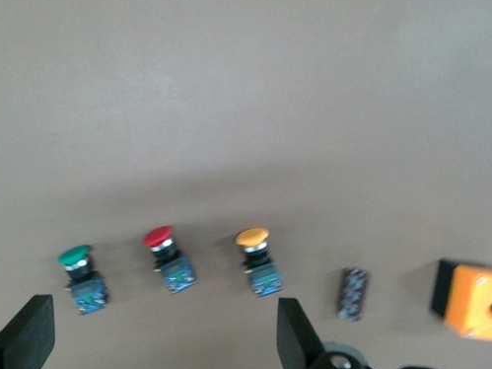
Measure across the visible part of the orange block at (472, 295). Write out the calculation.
Real span ≈ 8.7 cm
Edges: (466, 336), (477, 265)
Span in pixels = √((477 - 466)² + (336 - 265)²) = 72 px
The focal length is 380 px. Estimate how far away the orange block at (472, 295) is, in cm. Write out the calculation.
Depth = focal length · real span / span in pixels = 380 · 8.7 / 72 = 45.9 cm
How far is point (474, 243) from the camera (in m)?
0.512
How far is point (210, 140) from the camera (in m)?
0.483
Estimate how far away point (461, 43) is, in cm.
48.6
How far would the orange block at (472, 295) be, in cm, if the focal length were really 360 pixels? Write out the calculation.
Depth = focal length · real span / span in pixels = 360 · 8.7 / 72 = 43.5 cm
